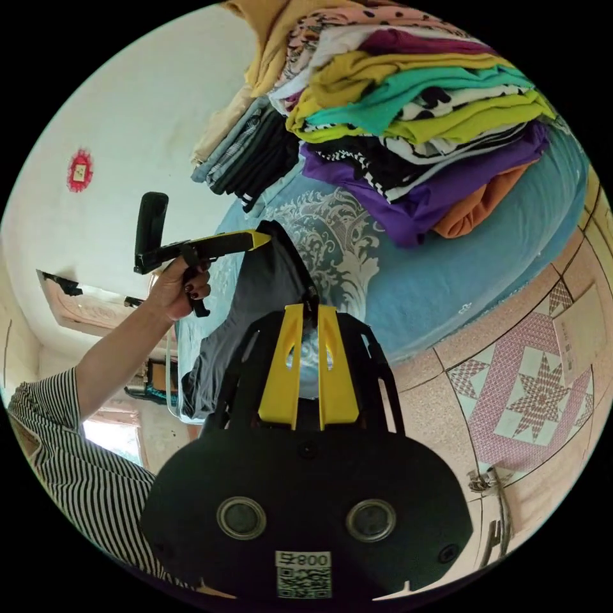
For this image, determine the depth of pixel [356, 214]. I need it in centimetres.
33.6
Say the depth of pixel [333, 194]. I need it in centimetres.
39.6
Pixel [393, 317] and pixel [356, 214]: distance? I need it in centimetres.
22.5
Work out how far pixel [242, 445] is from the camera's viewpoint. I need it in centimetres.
4.5
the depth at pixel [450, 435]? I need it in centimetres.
59.9
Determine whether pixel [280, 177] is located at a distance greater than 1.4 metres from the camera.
No.
